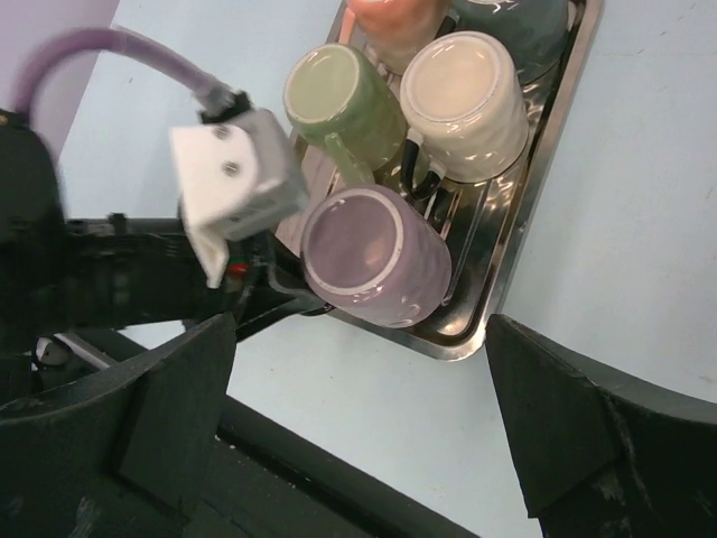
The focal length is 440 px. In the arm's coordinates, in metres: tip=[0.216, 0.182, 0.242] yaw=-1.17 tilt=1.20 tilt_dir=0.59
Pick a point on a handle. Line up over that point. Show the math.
Handle: pixel (354, 170)
Going straight down, the gripper lands at: (489, 360)
Gap right in the picture ~ -0.088 m
Gap up in the picture ~ 0.157 m
Picture right, in the arm's axes = (cos(yaw), sin(yaw)) = (cos(-1.17), sin(-1.17)) = (0.390, -0.921)
Picture up, in the arm's axes = (-sin(yaw), cos(yaw)) = (0.921, 0.390)
Move = gap right * picture right + gap up * picture up = -0.088 * (0.390, -0.921) + 0.157 * (0.921, 0.390) = (0.110, 0.142) m
Goal = tip + move = (0.216, 0.182) + (0.110, 0.142) = (0.326, 0.324) m
Distance to move = sqrt(0.110**2 + 0.142**2) = 0.180 m
Lined up to begin with (within 0.02 m)? 0.180 >= 0.02, so no
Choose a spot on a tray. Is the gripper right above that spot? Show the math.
Tray: pixel (482, 219)
Going straight down, the gripper lands at: (489, 360)
Gap right in the picture ~ 0.004 m
Gap up in the picture ~ 0.115 m
Picture right, in the arm's axes = (cos(yaw), sin(yaw)) = (cos(-1.17), sin(-1.17)) = (0.390, -0.921)
Picture up, in the arm's axes = (-sin(yaw), cos(yaw)) = (0.921, 0.390)
Move = gap right * picture right + gap up * picture up = 0.004 * (0.390, -0.921) + 0.115 * (0.921, 0.390) = (0.107, 0.041) m
Goal = tip + move = (0.216, 0.182) + (0.107, 0.041) = (0.323, 0.223) m
Distance to move = sqrt(0.107**2 + 0.041**2) = 0.115 m
Lined up (within 0.02 m)? 0.115 >= 0.02, so no
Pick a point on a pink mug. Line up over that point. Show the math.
Pink mug: pixel (399, 27)
Going straight down, the gripper lands at: (489, 360)
Gap right in the picture ~ -0.036 m
Gap up in the picture ~ 0.266 m
Picture right, in the arm's axes = (cos(yaw), sin(yaw)) = (cos(-1.17), sin(-1.17)) = (0.390, -0.921)
Picture up, in the arm's axes = (-sin(yaw), cos(yaw)) = (0.921, 0.390)
Move = gap right * picture right + gap up * picture up = -0.036 * (0.390, -0.921) + 0.266 * (0.921, 0.390) = (0.231, 0.137) m
Goal = tip + move = (0.216, 0.182) + (0.231, 0.137) = (0.447, 0.319) m
Distance to move = sqrt(0.231**2 + 0.137**2) = 0.269 m
Lined up to begin with (within 0.02 m)? 0.269 >= 0.02, so no
